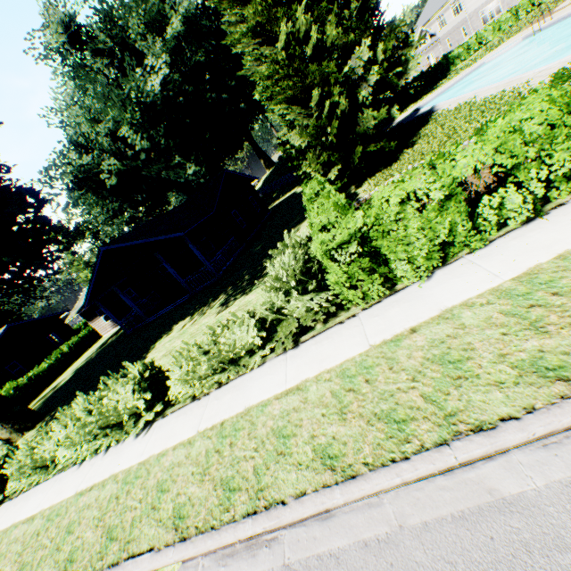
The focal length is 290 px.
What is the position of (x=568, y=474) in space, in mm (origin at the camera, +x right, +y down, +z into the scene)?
(2386, 1589, 2404)

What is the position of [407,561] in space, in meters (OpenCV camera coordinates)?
(1.09, 2.48, 2.57)

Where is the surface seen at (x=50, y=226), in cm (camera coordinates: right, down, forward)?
(-1002, -253, 1216)

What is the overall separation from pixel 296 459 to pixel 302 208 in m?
18.9

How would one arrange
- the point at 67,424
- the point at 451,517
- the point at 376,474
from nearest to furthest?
1. the point at 451,517
2. the point at 376,474
3. the point at 67,424

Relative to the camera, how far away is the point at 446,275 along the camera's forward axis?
17.1 ft

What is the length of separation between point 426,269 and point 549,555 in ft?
13.9

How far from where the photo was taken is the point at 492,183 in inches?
222

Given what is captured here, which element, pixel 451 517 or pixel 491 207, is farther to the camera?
pixel 491 207

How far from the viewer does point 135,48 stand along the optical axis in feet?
95.5

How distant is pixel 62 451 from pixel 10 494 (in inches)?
156

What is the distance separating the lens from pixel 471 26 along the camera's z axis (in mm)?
43406

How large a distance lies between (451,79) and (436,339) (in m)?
36.9

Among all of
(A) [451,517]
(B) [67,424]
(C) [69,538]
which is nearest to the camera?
(A) [451,517]

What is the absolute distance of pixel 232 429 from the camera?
5.33m

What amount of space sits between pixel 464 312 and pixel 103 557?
22.8 feet

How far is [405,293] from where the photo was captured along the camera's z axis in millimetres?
5512

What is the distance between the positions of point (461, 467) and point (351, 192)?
1462 cm

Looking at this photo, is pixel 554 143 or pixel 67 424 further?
pixel 67 424

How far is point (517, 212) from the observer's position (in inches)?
198

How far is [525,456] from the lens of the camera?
105 inches

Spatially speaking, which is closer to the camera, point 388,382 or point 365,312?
point 388,382

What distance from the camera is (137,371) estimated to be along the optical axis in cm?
796
